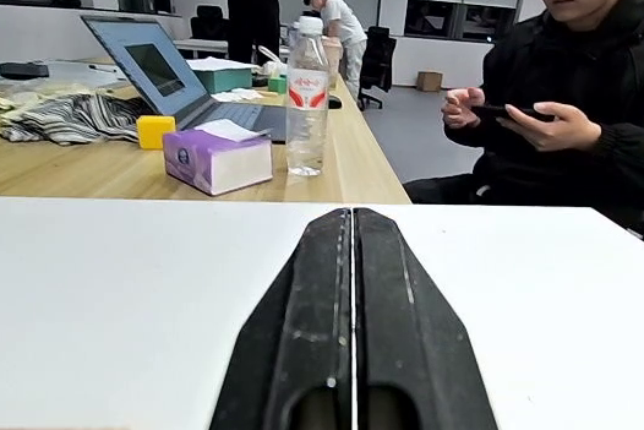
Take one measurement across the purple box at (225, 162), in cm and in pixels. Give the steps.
Actual size ≈ 14.8 cm
Edges: (165, 162), (272, 162)
Size in pixels = 272 - 165 = 107 px
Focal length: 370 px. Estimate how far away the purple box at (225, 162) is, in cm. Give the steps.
Distance = focal length * actual size / size in pixels = 370 * 14.8 / 107 = 51.2 cm
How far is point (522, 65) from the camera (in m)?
0.878
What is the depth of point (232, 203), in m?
0.465
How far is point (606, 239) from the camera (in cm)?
48.3
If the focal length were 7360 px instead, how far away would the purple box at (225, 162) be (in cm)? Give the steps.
Distance = focal length * actual size / size in pixels = 7360 * 14.8 / 107 = 1018.0 cm
